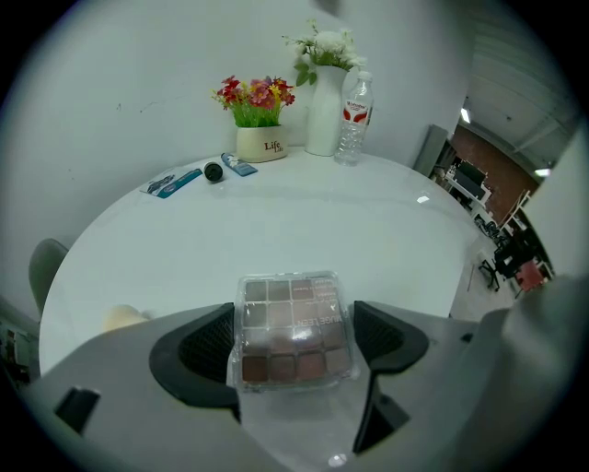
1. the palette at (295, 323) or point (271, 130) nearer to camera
The palette at (295, 323)
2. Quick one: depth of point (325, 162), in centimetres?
About 32.9 centimetres
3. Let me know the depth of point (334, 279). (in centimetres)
About 12.6 centimetres
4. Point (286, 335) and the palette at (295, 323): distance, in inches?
About 0.5 inches
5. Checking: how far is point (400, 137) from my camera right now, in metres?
About 0.474 metres
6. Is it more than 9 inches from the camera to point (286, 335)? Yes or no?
No
